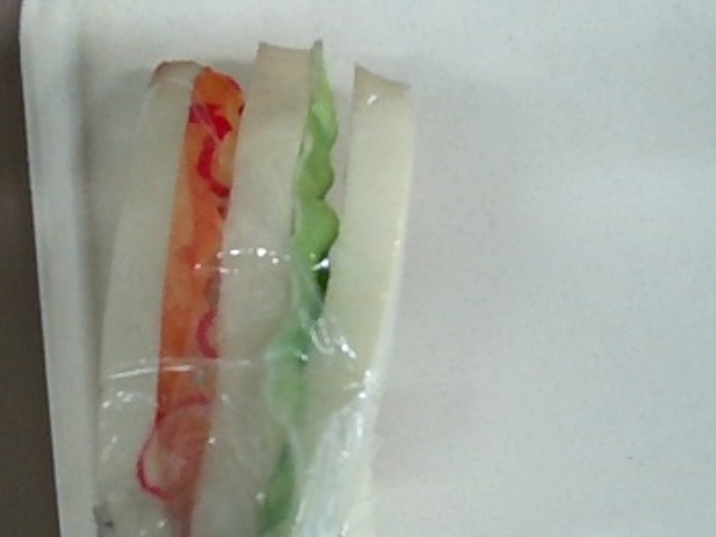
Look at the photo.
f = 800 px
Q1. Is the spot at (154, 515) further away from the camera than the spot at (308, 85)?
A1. no

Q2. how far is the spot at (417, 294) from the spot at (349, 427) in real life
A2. 0.088 m

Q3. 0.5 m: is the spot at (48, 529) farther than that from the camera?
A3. no

